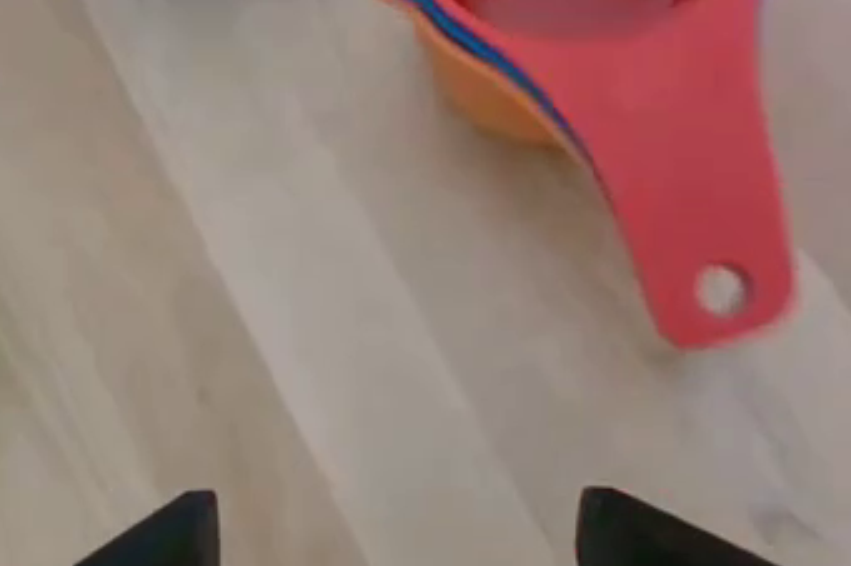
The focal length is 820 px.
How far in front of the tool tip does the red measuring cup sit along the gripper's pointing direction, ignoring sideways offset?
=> 8.8 centimeters in the pointing direction.
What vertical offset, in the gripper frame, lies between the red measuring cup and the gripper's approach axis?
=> That's 6.3 centimeters up, gripper frame.
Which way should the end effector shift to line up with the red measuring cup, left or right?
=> Right for the red measuring cup.
